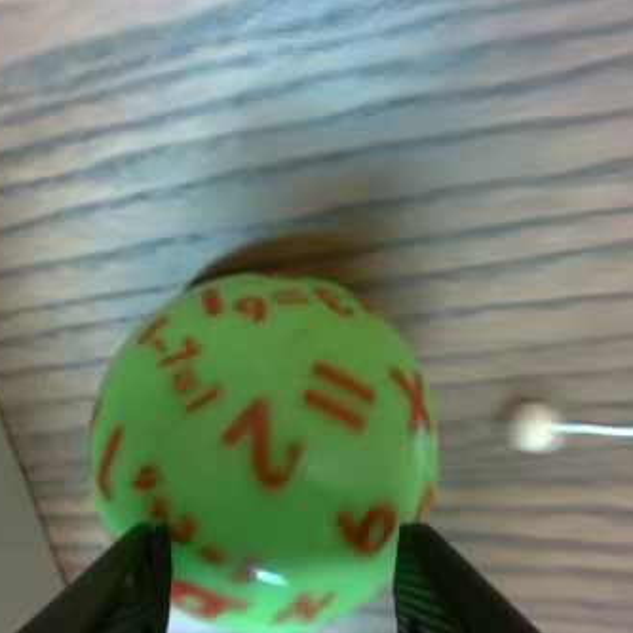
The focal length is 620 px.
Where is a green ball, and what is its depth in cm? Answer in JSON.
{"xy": [267, 428], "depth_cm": 8.9}
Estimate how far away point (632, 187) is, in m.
0.136
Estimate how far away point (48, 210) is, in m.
0.144
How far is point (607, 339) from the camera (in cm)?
14.4
